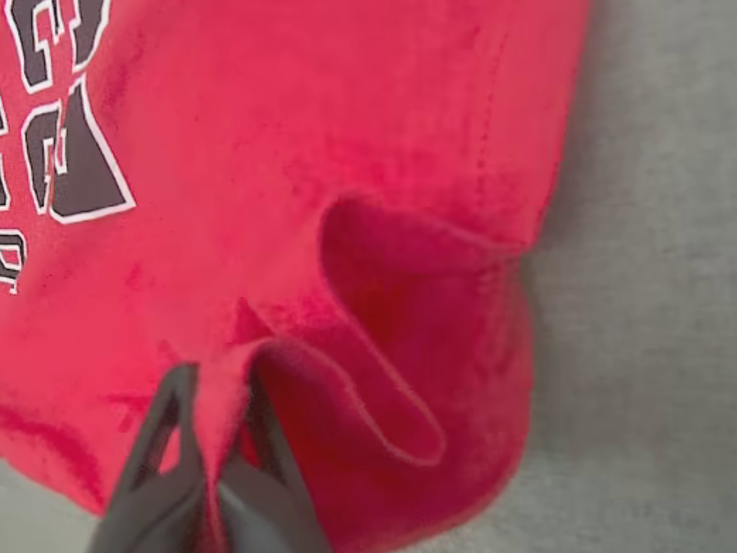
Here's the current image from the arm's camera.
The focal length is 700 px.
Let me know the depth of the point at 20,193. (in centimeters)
23.1 cm

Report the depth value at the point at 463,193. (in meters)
0.127 m

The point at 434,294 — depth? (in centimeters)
12.4 cm

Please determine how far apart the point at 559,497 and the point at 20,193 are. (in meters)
0.197 m

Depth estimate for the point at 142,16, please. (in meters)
0.167 m

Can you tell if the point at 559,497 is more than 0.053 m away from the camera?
Yes

